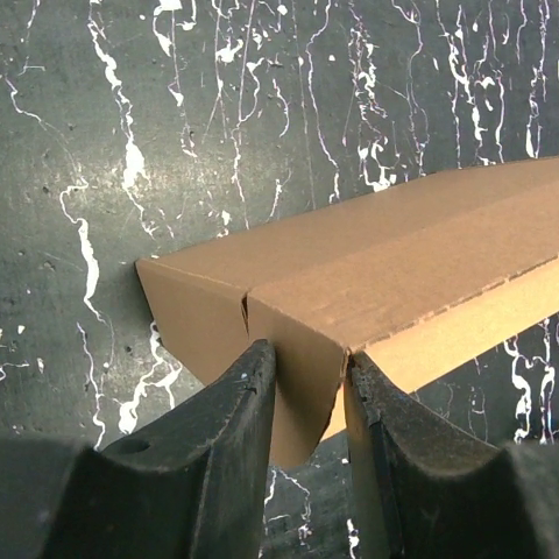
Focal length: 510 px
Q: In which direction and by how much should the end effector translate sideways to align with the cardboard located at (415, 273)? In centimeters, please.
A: Right: 3.4 cm.
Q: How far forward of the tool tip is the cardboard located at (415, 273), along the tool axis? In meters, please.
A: 0.024 m.
